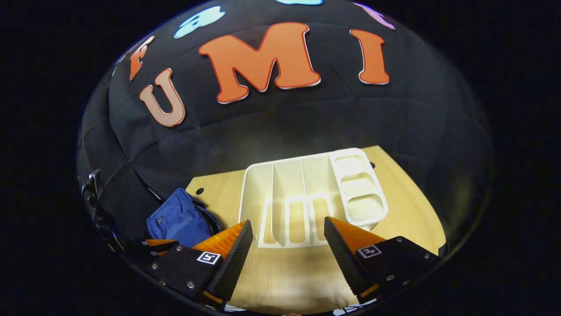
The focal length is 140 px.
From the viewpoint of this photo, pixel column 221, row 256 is 6.9 cm away.
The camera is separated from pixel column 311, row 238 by 35.2 cm.
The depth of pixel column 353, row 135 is 57.2 cm.
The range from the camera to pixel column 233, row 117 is 49.5 cm.
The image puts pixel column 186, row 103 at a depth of 42.3 cm.
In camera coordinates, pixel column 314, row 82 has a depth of 39.6 cm.
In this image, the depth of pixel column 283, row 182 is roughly 45.9 cm.
